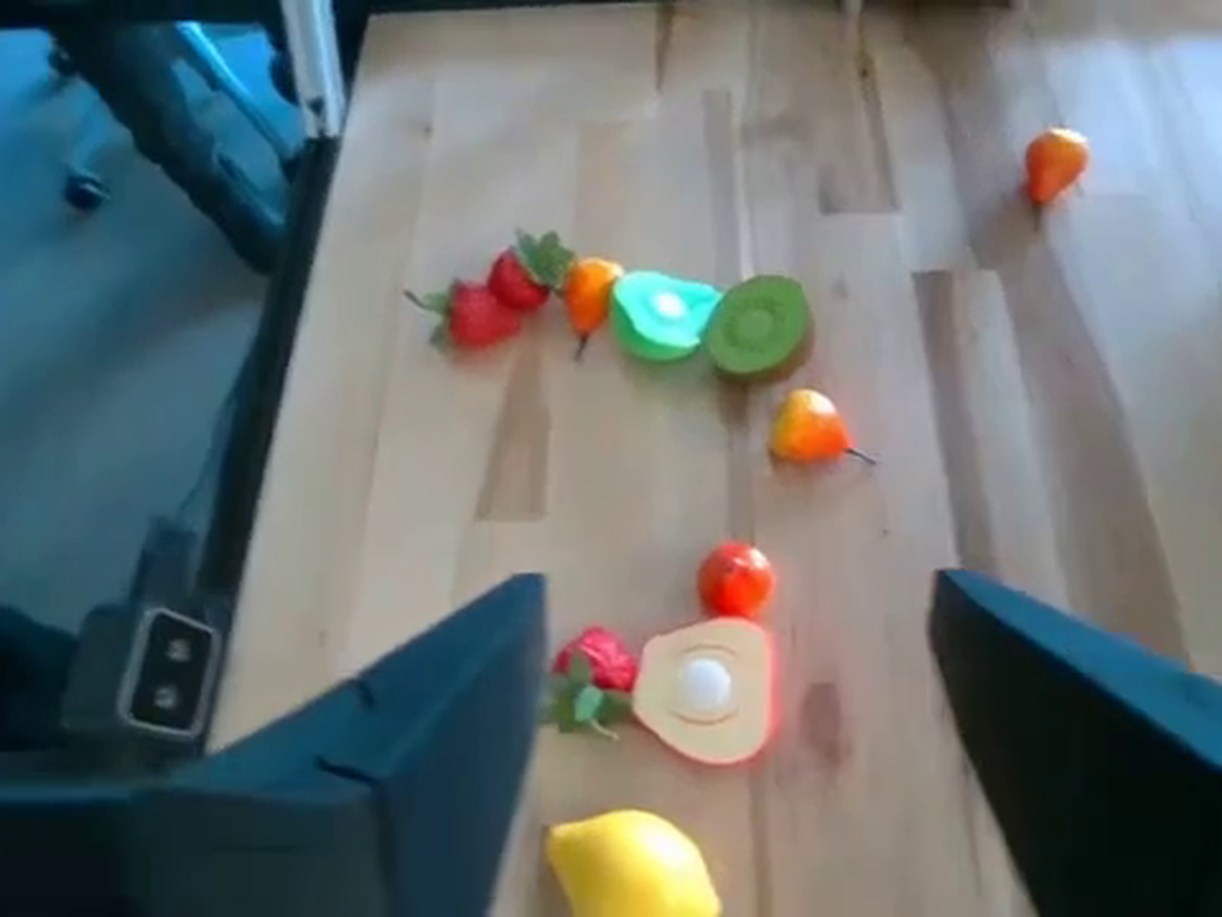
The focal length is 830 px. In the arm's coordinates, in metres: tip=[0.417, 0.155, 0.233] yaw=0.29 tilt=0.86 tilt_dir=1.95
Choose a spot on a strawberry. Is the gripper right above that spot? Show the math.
Strawberry: pixel (602, 661)
Where the gripper would land: (765, 797)
Gap right in the image: about -0.058 m
Gap up in the image: about 0.046 m
Image right, in the arm's axes = (cos(yaw), sin(yaw)) = (cos(0.29), sin(0.29)) = (0.958, 0.286)
Image up, in the arm's axes = (-sin(yaw), cos(yaw)) = (-0.286, 0.958)
Move = gap right * image right + gap up * image up = -0.058 * (0.958, 0.286) + 0.046 * (-0.286, 0.958) = (-0.069, 0.027) m
Goal = tip + move = (0.417, 0.155) + (-0.069, 0.027) = (0.348, 0.182) m
Distance to move = sqrt((-0.069)^2 + 0.027^2) = 0.074 m
Lined up (within 0.02 m)? 0.074 >= 0.02, so no
